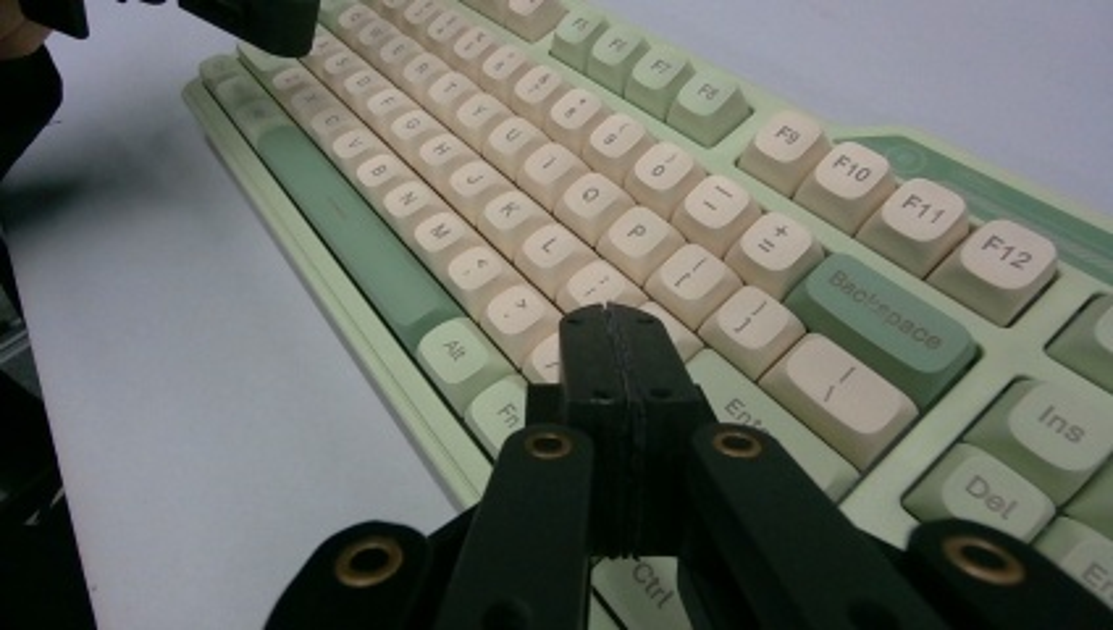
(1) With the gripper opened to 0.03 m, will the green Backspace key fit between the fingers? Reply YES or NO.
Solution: YES
